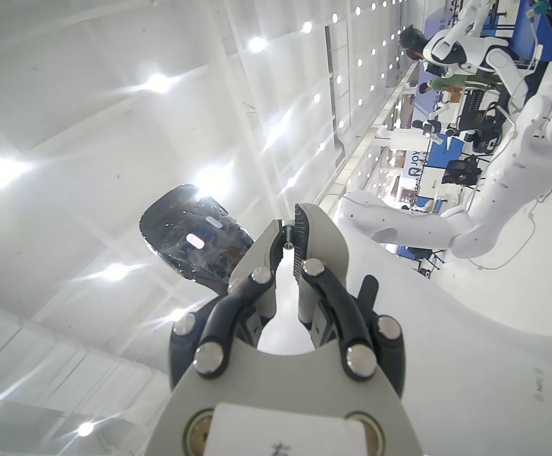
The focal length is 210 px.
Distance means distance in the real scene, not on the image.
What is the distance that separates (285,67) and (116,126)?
3.37m

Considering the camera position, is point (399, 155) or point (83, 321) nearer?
point (83, 321)

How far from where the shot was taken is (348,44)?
503.6cm

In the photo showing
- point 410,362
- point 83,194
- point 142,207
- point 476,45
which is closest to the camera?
point 410,362

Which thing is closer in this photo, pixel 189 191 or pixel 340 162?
pixel 189 191

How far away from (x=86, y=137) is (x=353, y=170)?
19.351 feet

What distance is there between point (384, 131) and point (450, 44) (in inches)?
169.33

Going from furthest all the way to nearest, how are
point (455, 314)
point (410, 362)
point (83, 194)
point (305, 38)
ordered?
point (305, 38) > point (83, 194) > point (455, 314) > point (410, 362)

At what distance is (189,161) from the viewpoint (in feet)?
11.90

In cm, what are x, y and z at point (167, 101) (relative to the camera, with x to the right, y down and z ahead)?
(-186.8, -184.0, 310.9)

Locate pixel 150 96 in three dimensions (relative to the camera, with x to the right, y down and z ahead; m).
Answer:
(-2.046, -1.846, 2.953)

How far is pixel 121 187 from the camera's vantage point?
3048 millimetres

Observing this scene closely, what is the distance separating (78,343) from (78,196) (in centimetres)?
229.4

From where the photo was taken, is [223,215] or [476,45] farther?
[476,45]

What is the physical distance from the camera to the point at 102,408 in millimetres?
2958

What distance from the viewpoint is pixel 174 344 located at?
6.5 centimetres

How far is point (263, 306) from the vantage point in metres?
0.09

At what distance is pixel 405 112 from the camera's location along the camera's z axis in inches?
253.88

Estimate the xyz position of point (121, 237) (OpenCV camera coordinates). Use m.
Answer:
(-2.662, 0.307, 3.187)

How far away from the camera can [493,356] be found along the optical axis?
0.825ft

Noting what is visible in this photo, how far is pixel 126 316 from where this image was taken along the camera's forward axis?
3.46 m

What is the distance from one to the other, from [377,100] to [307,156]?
3593mm

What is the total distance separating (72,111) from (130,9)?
1.60 metres
